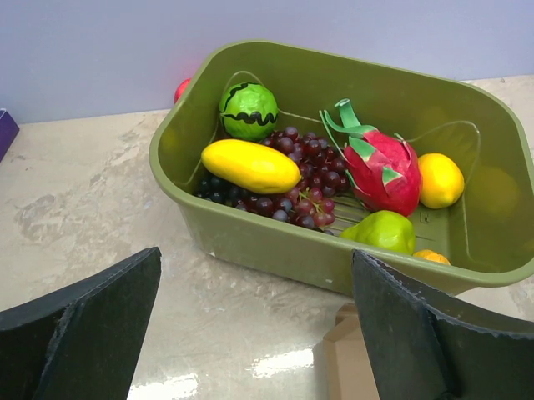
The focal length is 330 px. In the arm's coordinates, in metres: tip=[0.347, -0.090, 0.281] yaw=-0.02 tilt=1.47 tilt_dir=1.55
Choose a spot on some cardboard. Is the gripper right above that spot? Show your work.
Cardboard: at (351, 379)
Spot straight below the gripper: (252, 364)
Offset right in the picture ~ 0.112 m
Offset up in the picture ~ -0.016 m
Picture right, in the arm's axes = (cos(yaw), sin(yaw)) = (cos(-0.02), sin(-0.02)) = (1.000, -0.020)
Picture up, in the arm's axes = (-sin(yaw), cos(yaw)) = (0.020, 1.000)
Move = offset right * picture right + offset up * picture up = 0.112 * (1.000, -0.020) + (-0.016) * (0.020, 1.000) = (0.112, -0.018) m
Target = tip + move = (0.347, -0.090) + (0.112, -0.018) = (0.459, -0.108) m
Distance to move = sqrt(0.112**2 + (-0.018)**2) = 0.113 m
Lined up (within 0.02 m)? 0.113 >= 0.02, so no
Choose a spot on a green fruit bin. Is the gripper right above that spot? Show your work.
Green fruit bin: at (447, 117)
Spot straight below the gripper: (252, 364)
Offset right in the picture ~ 0.256 m
Offset up in the picture ~ 0.282 m
Picture right, in the arm's axes = (cos(yaw), sin(yaw)) = (cos(-0.02), sin(-0.02)) = (1.000, -0.020)
Picture up, in the arm's axes = (-sin(yaw), cos(yaw)) = (0.020, 1.000)
Move = offset right * picture right + offset up * picture up = 0.256 * (1.000, -0.020) + 0.282 * (0.020, 1.000) = (0.262, 0.277) m
Target = tip + move = (0.347, -0.090) + (0.262, 0.277) = (0.609, 0.187) m
Distance to move = sqrt(0.262**2 + 0.277**2) = 0.381 m
Lined up (within 0.02 m)? 0.381 >= 0.02, so no
